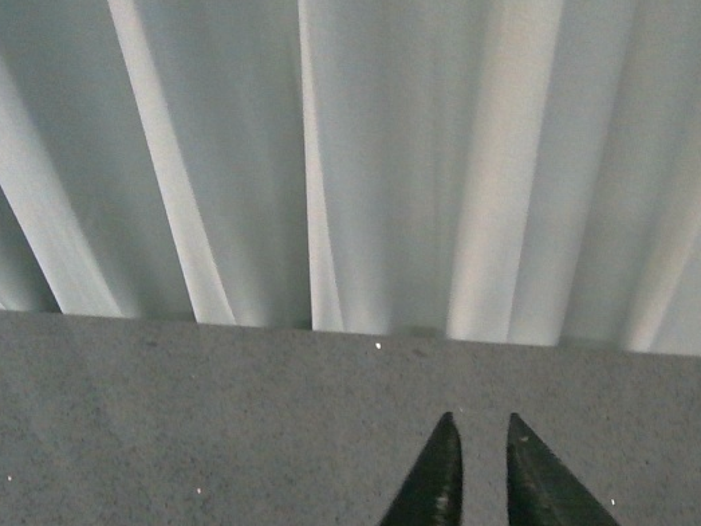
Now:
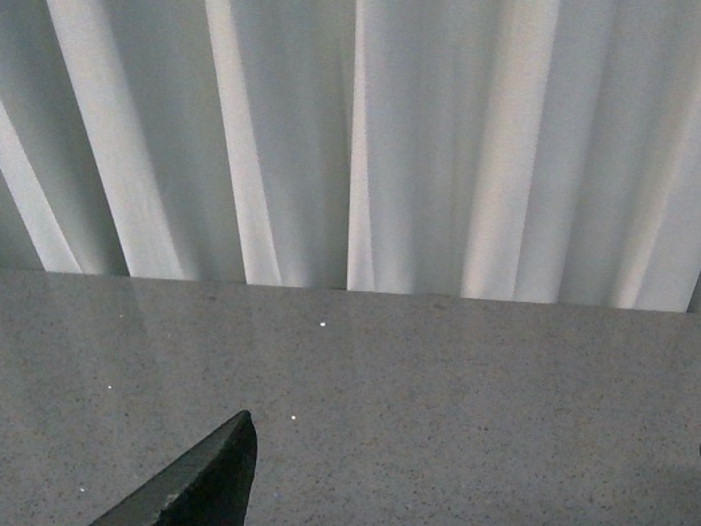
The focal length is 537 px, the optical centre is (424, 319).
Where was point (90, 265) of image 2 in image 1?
[13, 300]
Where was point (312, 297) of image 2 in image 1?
[271, 339]
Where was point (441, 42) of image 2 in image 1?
[414, 37]
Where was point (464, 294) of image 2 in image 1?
[449, 336]
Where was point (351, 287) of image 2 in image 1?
[317, 328]
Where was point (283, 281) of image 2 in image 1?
[237, 319]
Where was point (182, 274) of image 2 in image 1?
[120, 312]
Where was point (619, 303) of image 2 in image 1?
[633, 347]
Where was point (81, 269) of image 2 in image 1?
[3, 305]
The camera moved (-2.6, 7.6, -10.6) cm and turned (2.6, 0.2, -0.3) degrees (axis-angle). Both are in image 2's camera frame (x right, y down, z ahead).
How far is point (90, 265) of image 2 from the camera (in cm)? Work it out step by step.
Match in image 1: (13, 300)
Lens distortion: small
Without the rotation = (13, 300) rotated by (-2.6, -0.2, 0.3) degrees = (10, 322)
Disparity in x = 10 - 90 = -80 px
Pixels from centre = 10 - 424 = -414 px
Depth = (focal length × move right - pixels from centre × move ahead) / disparity = (537 × (-2.6) - (-414) × (-10.6)) / (-80) = (-1396.2 - 4388.4) / (-80) = -5784.6 / (-80) = 72.3 cm
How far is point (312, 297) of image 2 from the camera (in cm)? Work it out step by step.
Match in image 1: (271, 339)
Lens distortion: small
Without the rotation = (271, 339) rotated by (-2.6, -0.2, 0.3) degrees = (268, 363)
Disparity in y = 363 - 297 = 66 px
Pixels from centre = 363 - 319 = 44 px
Depth = (focal length × move down - pixels from centre × move ahead) / disparity = (537 × 7.6 - 44 × (-10.6)) / 66 = (4081.2 - (-466.4)) / 66 = 4547.6 / 66 = 68.9 cm
